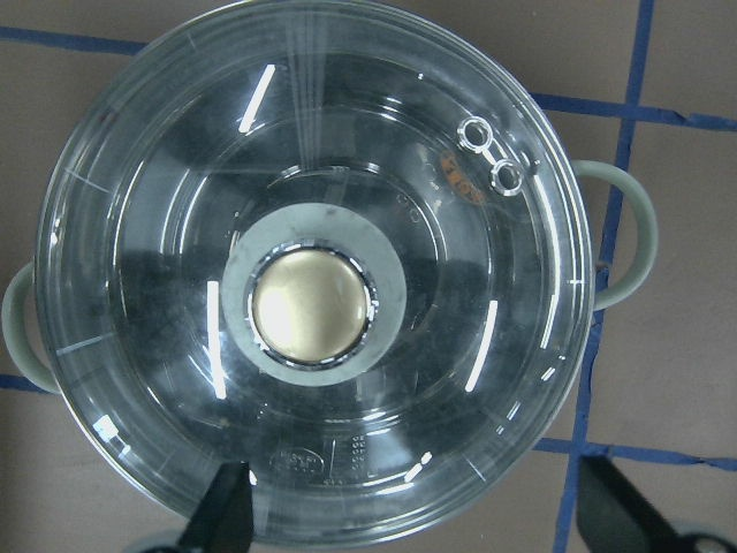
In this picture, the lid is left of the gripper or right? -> Left, as far as I can tell.
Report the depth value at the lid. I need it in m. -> Depth: 0.174m.
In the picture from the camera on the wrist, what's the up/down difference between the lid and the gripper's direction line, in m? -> 0.061m up in the tool frame.
